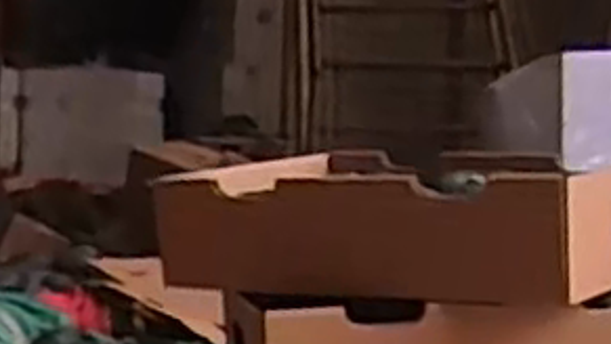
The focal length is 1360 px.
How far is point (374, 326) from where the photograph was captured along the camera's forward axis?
3.004 ft

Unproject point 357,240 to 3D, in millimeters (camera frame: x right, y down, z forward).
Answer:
(37, 48, 953)

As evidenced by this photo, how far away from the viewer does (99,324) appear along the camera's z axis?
258.9cm

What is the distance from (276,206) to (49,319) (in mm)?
1689

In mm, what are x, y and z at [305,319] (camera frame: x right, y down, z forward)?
(0, 99, 911)

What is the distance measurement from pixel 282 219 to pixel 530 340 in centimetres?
20.4

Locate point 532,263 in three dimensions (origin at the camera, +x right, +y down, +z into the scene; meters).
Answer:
(0.149, 0.060, 0.883)

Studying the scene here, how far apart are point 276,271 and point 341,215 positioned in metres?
0.068

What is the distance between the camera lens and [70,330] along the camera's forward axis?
2548 mm

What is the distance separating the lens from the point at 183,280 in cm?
103.6

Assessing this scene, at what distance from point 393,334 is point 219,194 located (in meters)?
0.182

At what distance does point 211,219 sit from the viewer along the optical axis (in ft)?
3.341

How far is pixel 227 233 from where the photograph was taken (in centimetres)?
101.3

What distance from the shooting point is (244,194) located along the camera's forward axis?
3.338 feet

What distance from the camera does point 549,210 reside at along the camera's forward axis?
2.871 ft

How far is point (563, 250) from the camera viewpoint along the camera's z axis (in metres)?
0.876

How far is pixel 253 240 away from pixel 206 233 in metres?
0.040

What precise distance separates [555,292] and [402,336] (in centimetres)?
10.9
